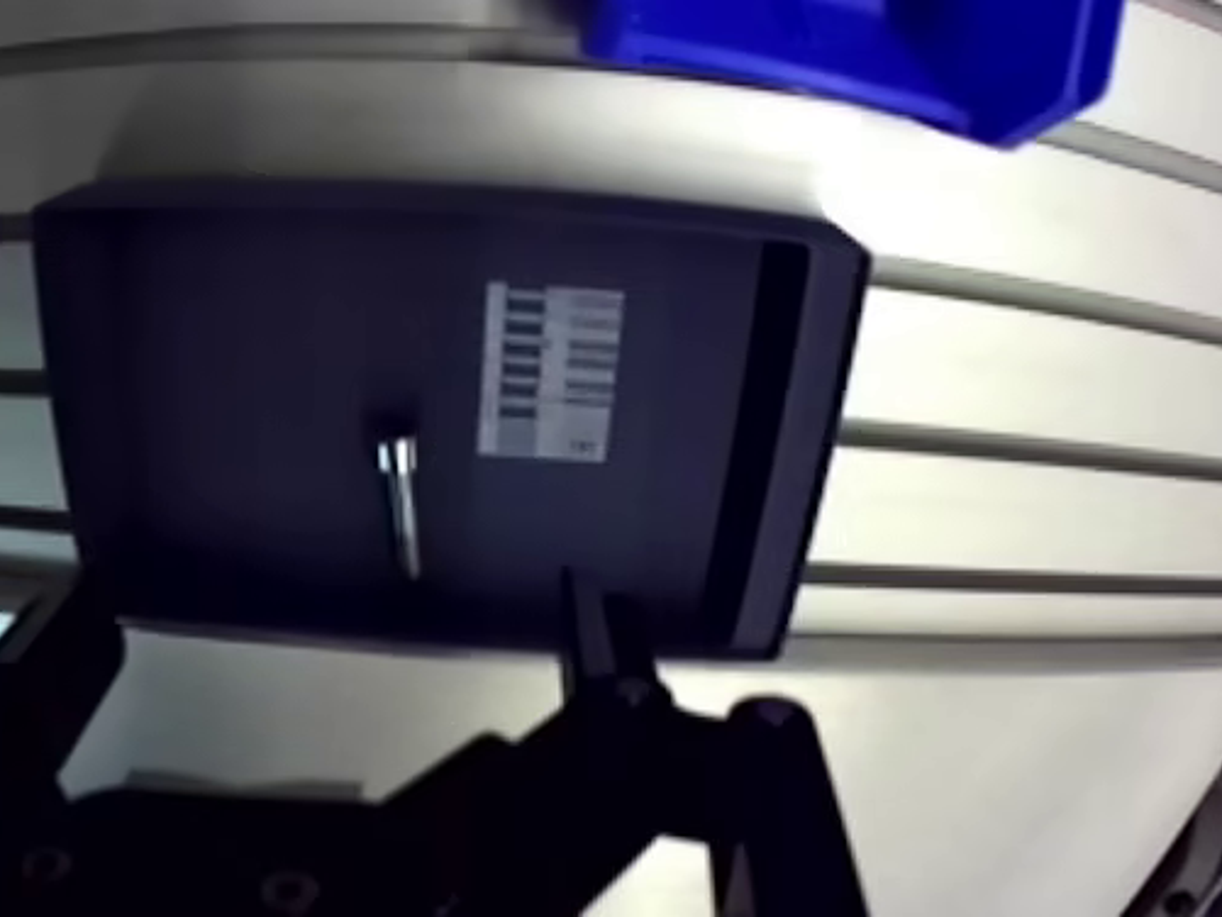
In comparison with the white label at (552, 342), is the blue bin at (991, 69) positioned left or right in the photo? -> right
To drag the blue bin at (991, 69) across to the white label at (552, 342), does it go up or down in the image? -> down
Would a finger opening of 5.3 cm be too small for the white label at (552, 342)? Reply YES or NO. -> NO
